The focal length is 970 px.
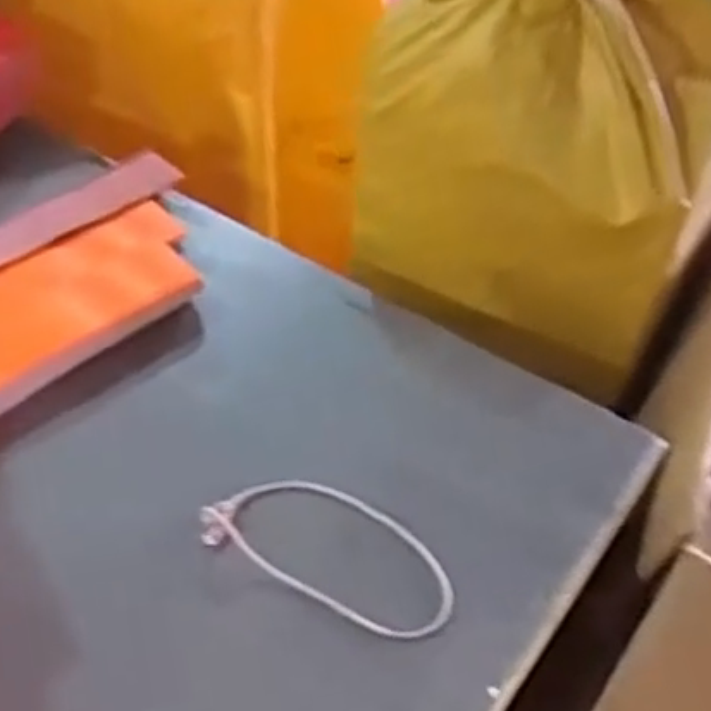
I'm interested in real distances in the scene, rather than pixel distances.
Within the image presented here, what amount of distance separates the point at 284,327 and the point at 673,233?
0.269 m

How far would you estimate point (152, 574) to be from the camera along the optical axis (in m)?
0.539

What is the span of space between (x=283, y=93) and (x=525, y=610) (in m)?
0.623

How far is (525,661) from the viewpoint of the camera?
20.54 inches

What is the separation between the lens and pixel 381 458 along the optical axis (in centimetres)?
62.6

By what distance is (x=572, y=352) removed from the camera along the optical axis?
77.8 cm

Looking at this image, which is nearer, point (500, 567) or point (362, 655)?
point (362, 655)

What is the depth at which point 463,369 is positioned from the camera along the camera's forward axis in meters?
0.678

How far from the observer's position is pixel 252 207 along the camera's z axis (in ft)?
3.131

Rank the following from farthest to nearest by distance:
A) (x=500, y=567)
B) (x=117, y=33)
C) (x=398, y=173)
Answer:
(x=117, y=33) → (x=398, y=173) → (x=500, y=567)

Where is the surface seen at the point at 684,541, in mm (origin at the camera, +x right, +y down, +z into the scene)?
(182, 104, 553)

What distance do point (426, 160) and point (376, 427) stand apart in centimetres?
21.0

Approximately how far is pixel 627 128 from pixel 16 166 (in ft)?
1.480

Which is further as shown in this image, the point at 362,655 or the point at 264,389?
the point at 264,389

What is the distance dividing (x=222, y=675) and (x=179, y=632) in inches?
1.34

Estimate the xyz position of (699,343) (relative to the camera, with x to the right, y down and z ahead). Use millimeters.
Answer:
(234, -6, 696)

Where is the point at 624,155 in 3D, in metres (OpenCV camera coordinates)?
(0.176, -0.130, 0.680)

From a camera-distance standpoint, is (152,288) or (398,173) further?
(398,173)

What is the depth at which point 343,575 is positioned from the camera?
547 mm

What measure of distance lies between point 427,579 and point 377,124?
13.55 inches

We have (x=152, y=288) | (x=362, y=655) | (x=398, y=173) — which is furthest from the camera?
(x=398, y=173)

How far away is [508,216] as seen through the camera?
73.0cm

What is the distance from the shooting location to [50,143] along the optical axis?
0.780 metres
